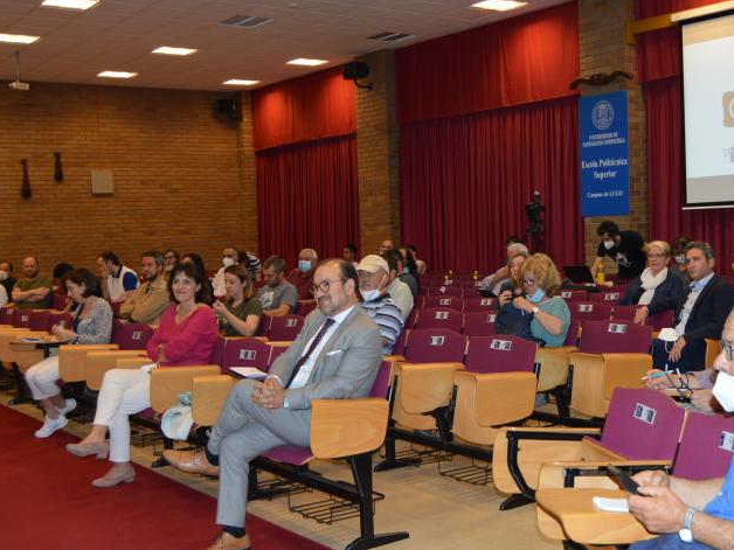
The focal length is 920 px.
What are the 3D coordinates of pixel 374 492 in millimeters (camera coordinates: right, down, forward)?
(42, 1189, 4997)

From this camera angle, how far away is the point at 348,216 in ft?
54.3

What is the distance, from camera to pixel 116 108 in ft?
58.2

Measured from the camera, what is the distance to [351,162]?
16.4 metres

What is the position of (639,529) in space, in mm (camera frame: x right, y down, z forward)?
(753, 703, 2481)

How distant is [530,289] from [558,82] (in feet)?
23.6

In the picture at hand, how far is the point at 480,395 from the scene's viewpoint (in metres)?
4.73

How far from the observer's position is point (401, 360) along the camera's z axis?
18.6 ft

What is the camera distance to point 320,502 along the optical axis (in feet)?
16.3

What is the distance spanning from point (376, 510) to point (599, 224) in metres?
7.55

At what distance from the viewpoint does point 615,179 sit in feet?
37.5

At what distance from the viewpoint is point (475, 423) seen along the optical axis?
479 cm

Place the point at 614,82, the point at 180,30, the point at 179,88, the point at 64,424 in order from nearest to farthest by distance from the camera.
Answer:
the point at 64,424 → the point at 614,82 → the point at 180,30 → the point at 179,88

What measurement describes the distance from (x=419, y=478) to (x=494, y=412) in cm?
83

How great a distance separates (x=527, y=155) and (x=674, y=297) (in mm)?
7081

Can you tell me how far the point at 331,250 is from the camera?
55.6 ft

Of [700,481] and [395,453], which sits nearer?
[700,481]

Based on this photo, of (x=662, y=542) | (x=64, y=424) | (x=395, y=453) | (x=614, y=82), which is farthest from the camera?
(x=614, y=82)

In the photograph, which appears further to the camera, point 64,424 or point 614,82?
point 614,82

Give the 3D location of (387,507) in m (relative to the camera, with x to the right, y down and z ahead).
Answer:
(0.11, 1.22, 4.79)

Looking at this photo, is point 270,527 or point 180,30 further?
point 180,30

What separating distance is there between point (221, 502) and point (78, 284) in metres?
3.51

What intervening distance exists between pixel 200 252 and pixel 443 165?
6.12m
